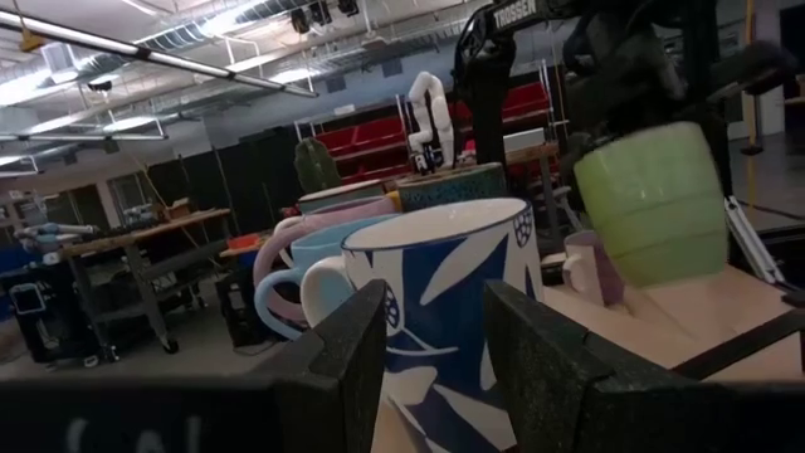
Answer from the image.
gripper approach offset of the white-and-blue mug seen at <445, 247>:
3.5 centimeters
